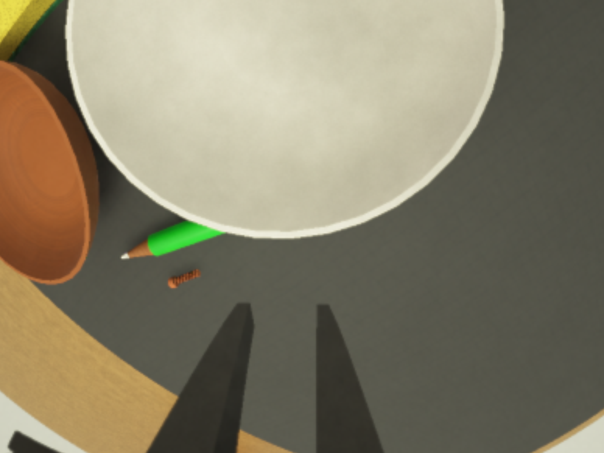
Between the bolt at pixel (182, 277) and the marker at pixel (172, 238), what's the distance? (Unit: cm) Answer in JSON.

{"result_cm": 3.8}

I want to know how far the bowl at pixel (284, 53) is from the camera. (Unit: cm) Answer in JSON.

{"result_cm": 14.3}

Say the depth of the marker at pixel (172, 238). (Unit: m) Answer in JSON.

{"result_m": 0.188}

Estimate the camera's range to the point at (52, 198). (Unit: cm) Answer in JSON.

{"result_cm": 19.1}

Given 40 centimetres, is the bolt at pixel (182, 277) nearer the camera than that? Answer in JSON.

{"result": true}

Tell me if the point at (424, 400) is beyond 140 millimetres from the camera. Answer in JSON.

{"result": true}

